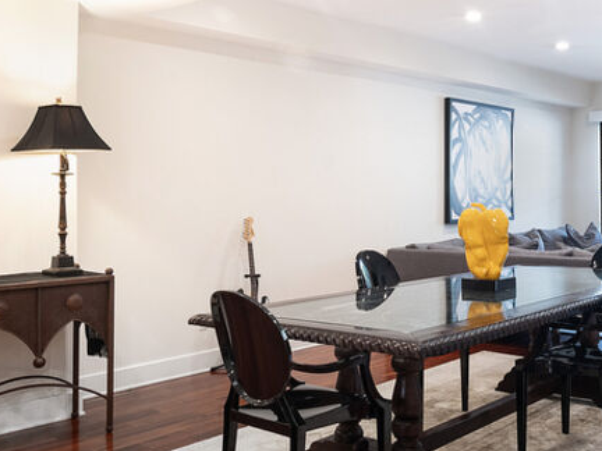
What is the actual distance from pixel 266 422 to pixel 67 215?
2.50 m

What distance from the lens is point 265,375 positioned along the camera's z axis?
8.60 feet

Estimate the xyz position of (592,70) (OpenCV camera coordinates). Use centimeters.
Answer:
(338, -180, 816)

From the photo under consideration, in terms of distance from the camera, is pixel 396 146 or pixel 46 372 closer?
pixel 46 372

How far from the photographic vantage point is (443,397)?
4.57 metres

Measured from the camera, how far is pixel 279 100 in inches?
238

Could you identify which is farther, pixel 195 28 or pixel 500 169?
pixel 500 169

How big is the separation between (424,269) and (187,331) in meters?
1.90

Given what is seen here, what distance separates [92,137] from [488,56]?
441 cm

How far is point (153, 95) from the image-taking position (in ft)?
17.6

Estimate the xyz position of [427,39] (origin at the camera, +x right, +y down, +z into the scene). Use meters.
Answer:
(1.16, -1.70, 6.65)

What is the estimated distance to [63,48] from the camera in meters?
4.68

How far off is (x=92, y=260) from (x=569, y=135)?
667cm

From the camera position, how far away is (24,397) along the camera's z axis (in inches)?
178

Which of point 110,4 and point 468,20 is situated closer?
point 110,4

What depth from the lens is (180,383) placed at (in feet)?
17.5

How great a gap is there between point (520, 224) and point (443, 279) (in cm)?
474

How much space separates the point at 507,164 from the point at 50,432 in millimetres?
5615

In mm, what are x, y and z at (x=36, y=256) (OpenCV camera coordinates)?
(-1474, 167, 4619)

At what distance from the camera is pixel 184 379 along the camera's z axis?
545 centimetres

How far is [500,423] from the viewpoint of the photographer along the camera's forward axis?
401 centimetres

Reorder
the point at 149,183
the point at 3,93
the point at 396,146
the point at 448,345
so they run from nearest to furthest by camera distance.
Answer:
the point at 448,345
the point at 3,93
the point at 149,183
the point at 396,146

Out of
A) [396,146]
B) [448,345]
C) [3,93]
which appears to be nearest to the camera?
[448,345]
